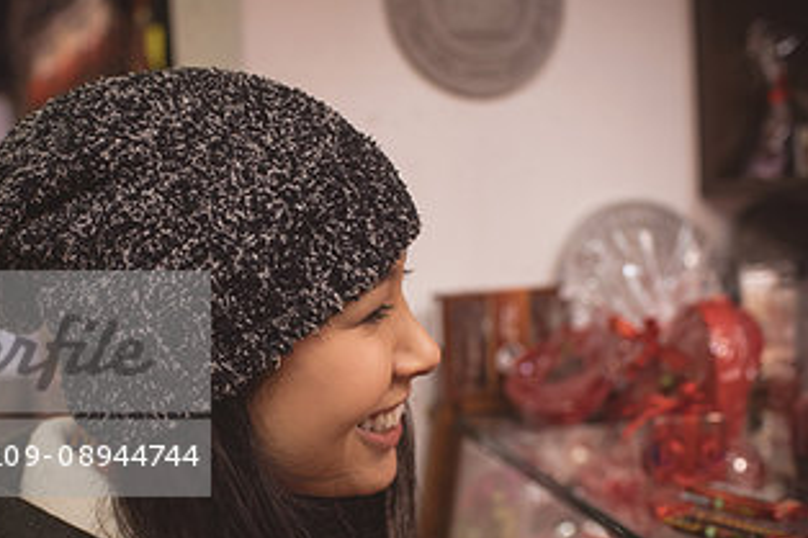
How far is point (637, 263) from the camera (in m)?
2.012
